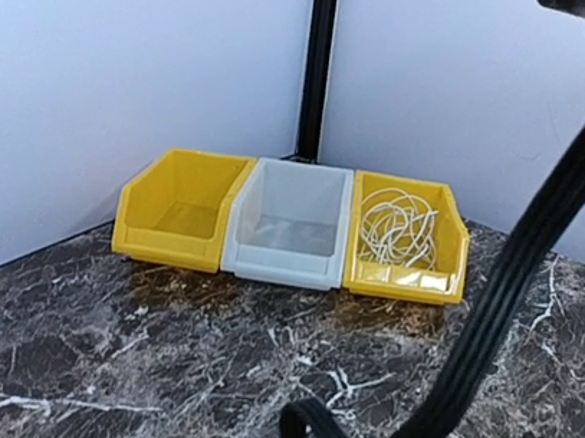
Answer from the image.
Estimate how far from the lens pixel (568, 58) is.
About 0.592 m
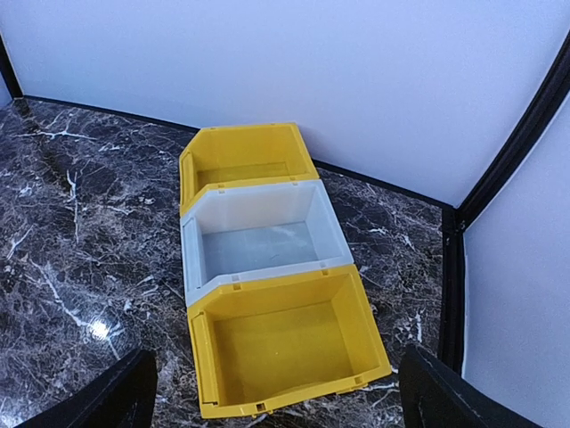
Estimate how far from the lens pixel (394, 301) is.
About 0.368 m
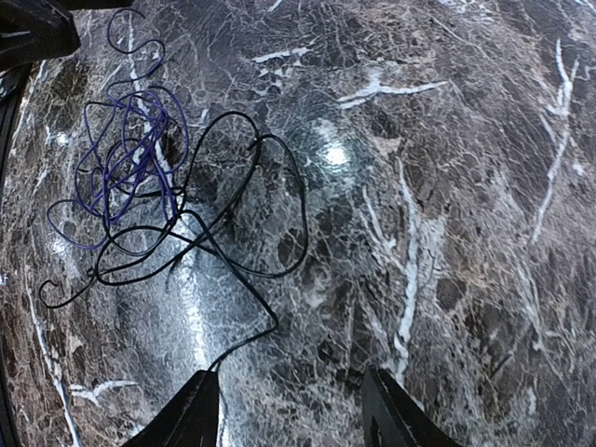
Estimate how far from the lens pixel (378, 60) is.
About 0.180 m
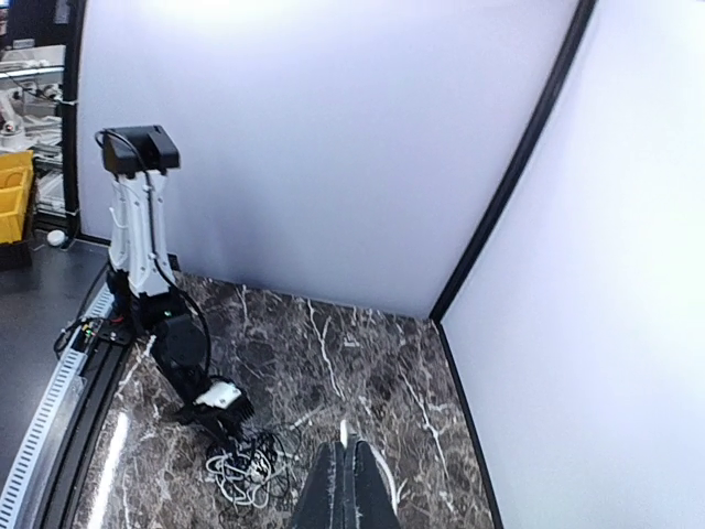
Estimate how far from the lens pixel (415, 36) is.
About 0.642 m
